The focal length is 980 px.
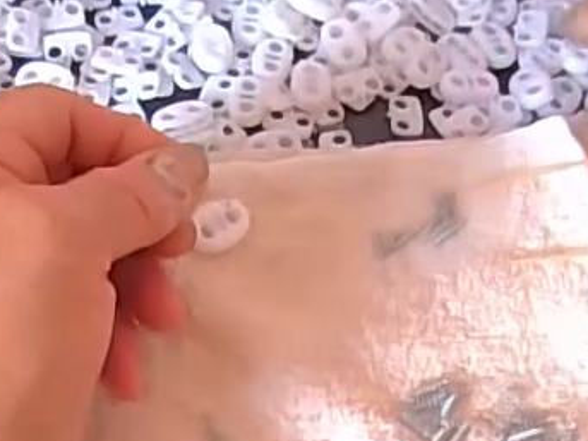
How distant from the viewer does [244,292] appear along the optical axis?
0.303 metres

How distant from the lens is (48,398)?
0.209 m

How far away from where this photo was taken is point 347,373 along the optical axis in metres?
0.292

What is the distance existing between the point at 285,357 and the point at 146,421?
46mm

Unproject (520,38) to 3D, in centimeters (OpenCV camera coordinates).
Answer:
(8.9, -7.2, 39.5)

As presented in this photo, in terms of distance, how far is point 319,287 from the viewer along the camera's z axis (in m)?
0.309

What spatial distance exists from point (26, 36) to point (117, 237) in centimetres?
16.2

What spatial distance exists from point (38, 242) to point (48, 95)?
5.4cm

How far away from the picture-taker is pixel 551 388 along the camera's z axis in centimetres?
30.2

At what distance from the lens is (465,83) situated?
1.233 ft

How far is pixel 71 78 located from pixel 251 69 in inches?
2.67

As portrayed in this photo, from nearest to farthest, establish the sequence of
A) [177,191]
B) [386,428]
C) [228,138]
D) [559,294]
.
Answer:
[177,191] < [386,428] < [559,294] < [228,138]

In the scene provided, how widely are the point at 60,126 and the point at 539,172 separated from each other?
17.2 centimetres

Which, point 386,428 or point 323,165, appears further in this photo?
point 323,165

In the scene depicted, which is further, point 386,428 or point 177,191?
point 386,428

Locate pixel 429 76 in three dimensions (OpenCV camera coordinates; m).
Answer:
(0.051, -0.055, 0.377)

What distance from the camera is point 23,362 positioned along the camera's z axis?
0.201 metres

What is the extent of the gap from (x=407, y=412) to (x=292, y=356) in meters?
0.037

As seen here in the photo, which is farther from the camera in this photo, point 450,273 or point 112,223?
point 450,273

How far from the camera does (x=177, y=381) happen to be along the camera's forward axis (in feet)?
0.936

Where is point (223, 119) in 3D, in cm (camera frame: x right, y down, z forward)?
(-2.6, -3.7, 35.7)

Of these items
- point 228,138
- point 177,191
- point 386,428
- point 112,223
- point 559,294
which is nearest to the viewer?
point 112,223

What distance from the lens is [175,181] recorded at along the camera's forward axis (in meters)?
0.258
